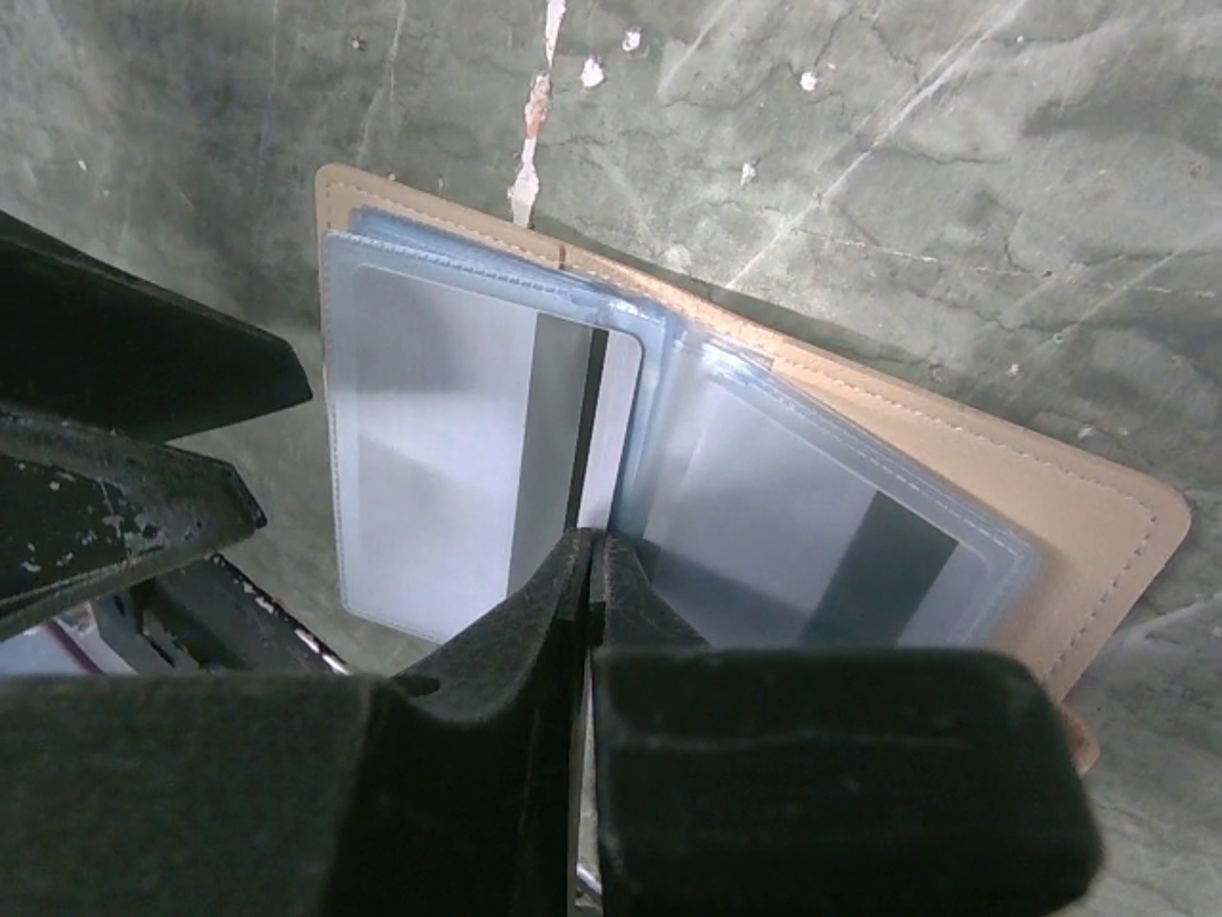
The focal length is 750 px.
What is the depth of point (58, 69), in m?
0.197
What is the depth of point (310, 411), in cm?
19.9
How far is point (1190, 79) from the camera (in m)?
0.082
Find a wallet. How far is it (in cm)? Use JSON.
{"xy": [791, 488], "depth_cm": 12.3}
